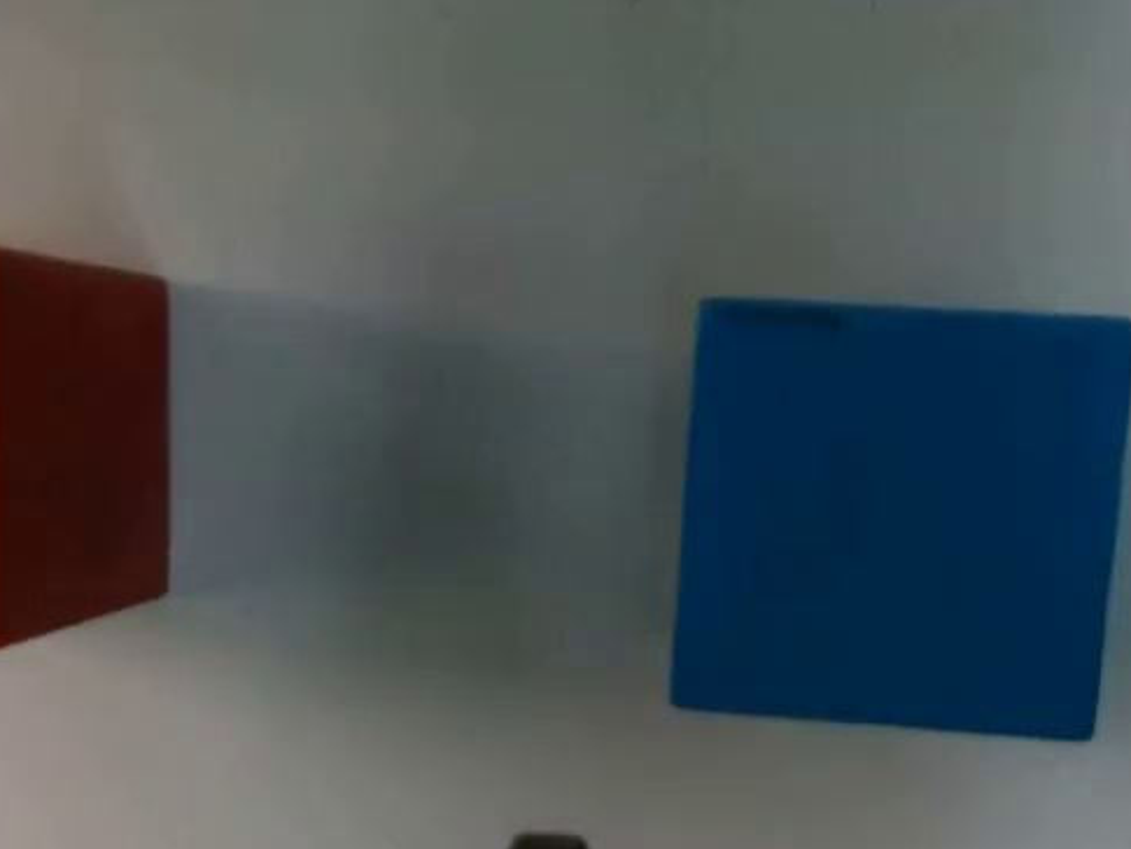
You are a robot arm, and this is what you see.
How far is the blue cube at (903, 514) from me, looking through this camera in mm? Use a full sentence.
The blue cube at (903, 514) has a depth from the camera of 164 millimetres.
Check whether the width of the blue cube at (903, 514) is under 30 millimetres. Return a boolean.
False
